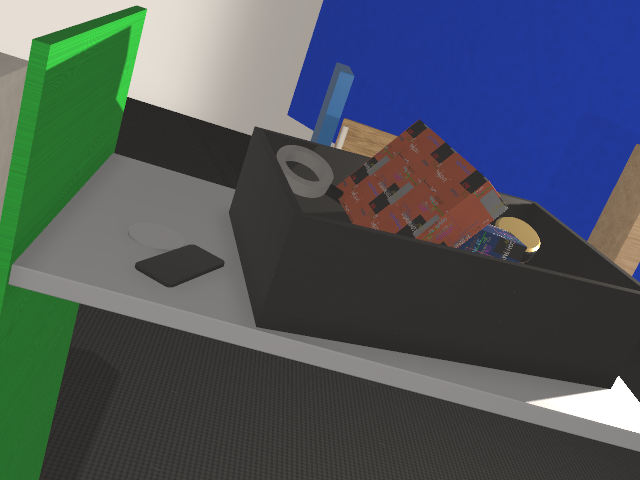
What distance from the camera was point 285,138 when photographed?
4.088ft

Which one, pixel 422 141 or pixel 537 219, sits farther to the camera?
pixel 537 219

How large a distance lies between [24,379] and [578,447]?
2359mm

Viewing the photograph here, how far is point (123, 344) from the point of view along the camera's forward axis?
2476 millimetres

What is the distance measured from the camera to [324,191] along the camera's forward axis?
118.4 centimetres

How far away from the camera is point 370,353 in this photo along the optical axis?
3.220ft

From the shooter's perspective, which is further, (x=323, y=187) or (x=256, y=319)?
(x=323, y=187)

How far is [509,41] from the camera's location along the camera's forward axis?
5.10 metres

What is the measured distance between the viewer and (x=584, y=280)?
1.03 meters

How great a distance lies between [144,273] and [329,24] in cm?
583.4

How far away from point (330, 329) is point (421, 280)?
0.14 m

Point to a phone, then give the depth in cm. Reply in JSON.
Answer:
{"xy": [179, 265], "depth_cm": 101.9}

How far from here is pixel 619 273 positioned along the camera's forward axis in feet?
3.77

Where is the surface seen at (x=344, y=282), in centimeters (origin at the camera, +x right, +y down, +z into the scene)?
(3.3, 5.7, 94.4)

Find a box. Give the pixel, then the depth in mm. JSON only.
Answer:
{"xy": [421, 191], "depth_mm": 1064}

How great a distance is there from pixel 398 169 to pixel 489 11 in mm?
4504

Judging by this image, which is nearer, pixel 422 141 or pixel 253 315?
pixel 253 315

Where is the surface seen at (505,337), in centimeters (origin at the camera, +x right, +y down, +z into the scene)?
(27.6, 14.5, 104.3)

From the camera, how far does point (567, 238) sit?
1.29 metres
